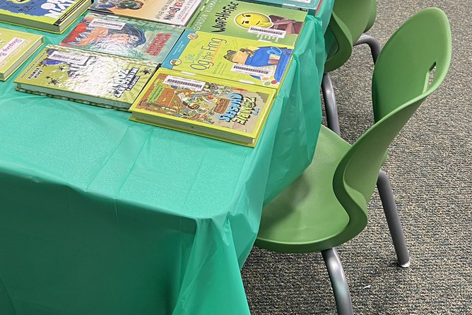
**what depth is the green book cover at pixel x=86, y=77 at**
4 ft.

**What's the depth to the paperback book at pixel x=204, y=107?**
4 ft.

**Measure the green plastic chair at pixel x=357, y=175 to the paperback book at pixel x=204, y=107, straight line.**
1 ft.

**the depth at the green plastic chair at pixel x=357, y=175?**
4 ft.

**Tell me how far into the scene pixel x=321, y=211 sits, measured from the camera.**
5 ft.

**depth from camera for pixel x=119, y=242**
4 ft.

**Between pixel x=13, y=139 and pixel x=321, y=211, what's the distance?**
2 ft.

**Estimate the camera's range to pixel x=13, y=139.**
4 ft.

